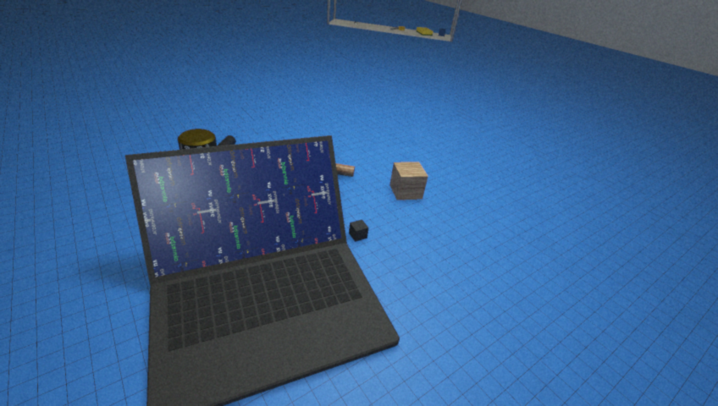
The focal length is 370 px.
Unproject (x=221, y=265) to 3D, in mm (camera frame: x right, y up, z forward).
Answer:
(-214, -97, 568)

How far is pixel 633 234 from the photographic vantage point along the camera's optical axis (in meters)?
0.77

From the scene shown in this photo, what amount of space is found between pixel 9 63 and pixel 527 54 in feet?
7.64

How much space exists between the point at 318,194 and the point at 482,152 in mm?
581

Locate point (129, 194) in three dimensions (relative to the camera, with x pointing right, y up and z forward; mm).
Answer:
(-448, 16, 714)

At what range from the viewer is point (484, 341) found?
0.52m

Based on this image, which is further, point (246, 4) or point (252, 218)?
point (246, 4)

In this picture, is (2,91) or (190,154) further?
(2,91)

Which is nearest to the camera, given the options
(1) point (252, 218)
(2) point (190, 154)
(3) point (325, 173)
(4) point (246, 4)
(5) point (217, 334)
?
(5) point (217, 334)

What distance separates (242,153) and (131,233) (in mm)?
252

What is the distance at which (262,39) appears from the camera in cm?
179.2

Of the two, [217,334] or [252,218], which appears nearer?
[217,334]

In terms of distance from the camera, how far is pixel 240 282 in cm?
54.9

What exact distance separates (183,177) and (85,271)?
21.0 centimetres

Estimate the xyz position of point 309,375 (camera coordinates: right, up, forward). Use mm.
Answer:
(-62, -215, 455)

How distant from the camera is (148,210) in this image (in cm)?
52.7

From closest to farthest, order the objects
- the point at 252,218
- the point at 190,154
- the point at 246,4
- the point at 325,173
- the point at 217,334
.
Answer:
the point at 217,334 < the point at 190,154 < the point at 252,218 < the point at 325,173 < the point at 246,4

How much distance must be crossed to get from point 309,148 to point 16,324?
0.46 meters

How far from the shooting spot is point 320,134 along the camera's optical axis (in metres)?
1.01

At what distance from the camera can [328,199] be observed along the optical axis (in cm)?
62.9

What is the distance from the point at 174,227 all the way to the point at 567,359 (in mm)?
594

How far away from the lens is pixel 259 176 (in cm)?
58.4

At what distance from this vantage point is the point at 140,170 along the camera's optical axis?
0.52 meters
